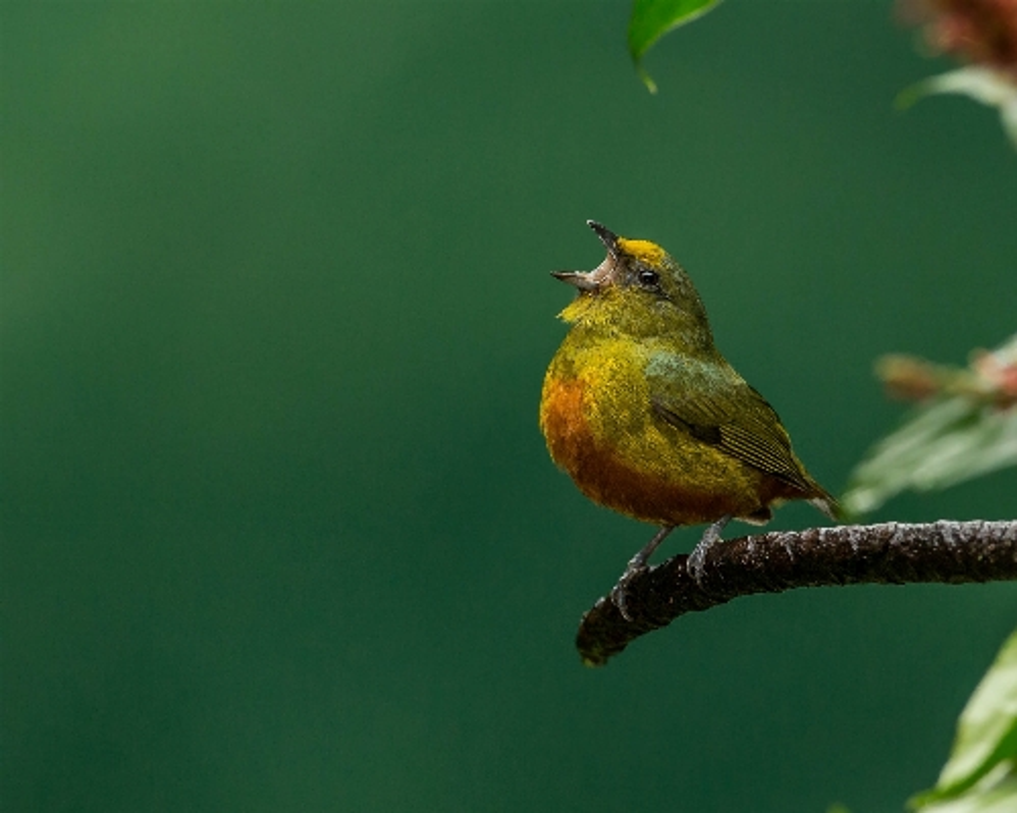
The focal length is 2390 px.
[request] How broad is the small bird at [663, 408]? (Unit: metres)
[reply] 0.047 metres
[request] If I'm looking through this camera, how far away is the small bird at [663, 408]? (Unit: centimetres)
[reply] 56.4 centimetres
